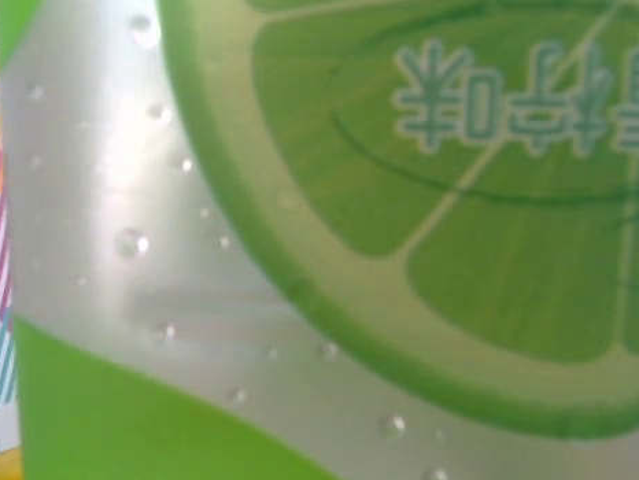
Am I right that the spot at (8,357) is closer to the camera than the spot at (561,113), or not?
no
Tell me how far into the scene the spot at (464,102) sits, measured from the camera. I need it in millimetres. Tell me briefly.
Depth: 51 mm.
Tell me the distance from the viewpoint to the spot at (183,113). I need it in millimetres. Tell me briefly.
Roughly 51 mm from the viewpoint.
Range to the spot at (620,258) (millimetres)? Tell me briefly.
Somewhere near 55 mm.
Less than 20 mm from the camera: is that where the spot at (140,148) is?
no
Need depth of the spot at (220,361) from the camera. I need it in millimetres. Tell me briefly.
Somewhere near 52 mm.
